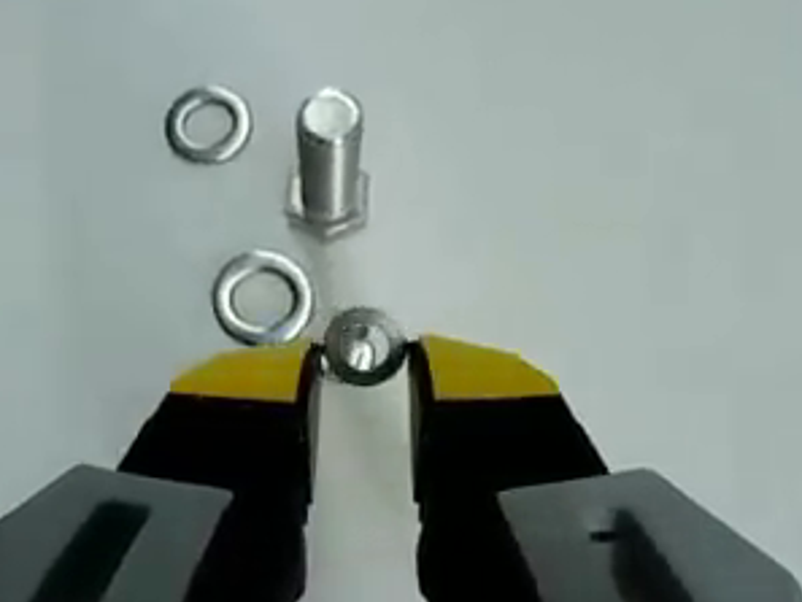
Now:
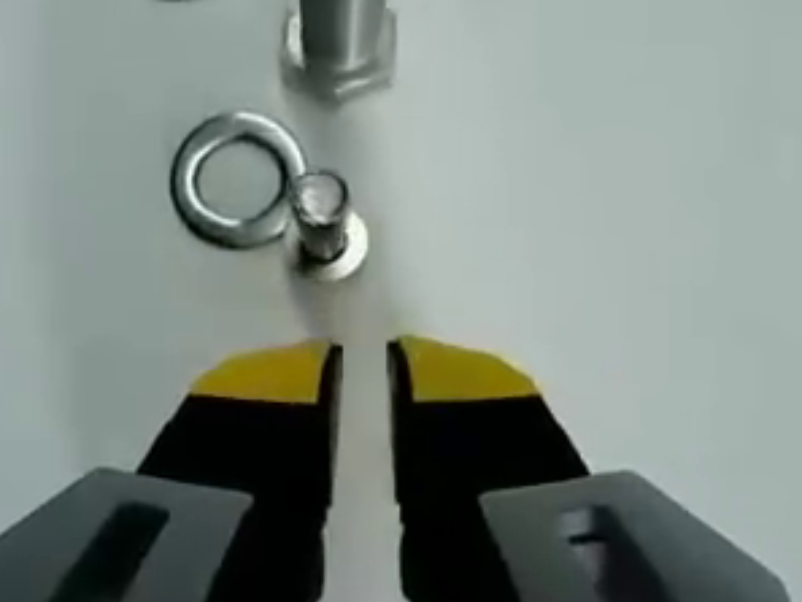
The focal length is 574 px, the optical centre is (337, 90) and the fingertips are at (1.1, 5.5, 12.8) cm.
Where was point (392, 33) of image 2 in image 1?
[366, 190]
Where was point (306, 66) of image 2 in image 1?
[305, 215]
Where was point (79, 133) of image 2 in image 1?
[136, 267]
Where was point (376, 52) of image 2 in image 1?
[354, 205]
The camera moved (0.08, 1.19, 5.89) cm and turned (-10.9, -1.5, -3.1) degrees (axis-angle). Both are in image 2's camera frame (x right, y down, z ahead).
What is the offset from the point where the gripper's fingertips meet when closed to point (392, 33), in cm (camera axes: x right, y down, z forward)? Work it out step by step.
Same point in image 1: (366, 190)
Lens distortion: small
With the camera's turn undone = (366, 190) rotated by (10.9, 1.5, 3.1) degrees = (378, 82)
Shift in y = 82 - 33 = 49 px
Pixels from centre = 82 - 90 = -8 px
Depth = (focal length · move down - pixels from centre · move ahead) / shift = (574 · 1.19 - (-8) · 5.89) / 49 = (683.06 - (-47.12)) / 49 = 730.18 / 49 = 14.9 cm
Right of the camera = (x - centre x) · depth / focal length = (392 - 337) · 14.9 / 574 = 1.4 cm
Down from the camera = (y - centre y) · depth / focal length = (33 - 90) · 14.9 / 574 = -1.5 cm
Offset = (right, down, depth) - fingertips = (1.4, -1.5, 14.9) - (1.1, 5.5, 12.8) = (0.3, -7.0, 2.1) cm
Is that point where the fingertips would close? no
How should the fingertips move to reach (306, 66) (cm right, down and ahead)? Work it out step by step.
Same point in image 1: (305, 215)
Lens distortion: too large to triangulate
Depth by eye ≈ 15.1 cm
Right of the camera = (x - centre x) · depth / focal length = (306 - 337) · 15.1 / 574 = -0.8 cm
Down from the camera = (y - centre y) · depth / focal length = (66 - 90) · 15.1 / 574 = -0.6 cm
Offset = (right, down, depth) - fingertips = (-0.8, -0.6, 15.1) - (1.1, 5.5, 12.8) = (-1.9, -6.1, 2.3) cm
Is that point where the fingertips would close? no
